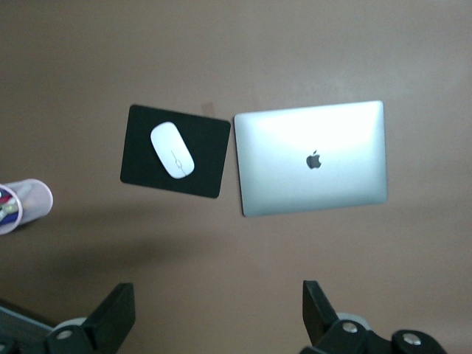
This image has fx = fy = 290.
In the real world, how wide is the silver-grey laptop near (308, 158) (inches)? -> Close to 8.2in.
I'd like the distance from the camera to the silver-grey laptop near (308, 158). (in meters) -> 0.582m or so.
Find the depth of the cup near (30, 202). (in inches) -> Depth: 21.0in.
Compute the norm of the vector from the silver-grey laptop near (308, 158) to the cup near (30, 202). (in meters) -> Straight line: 0.544m.
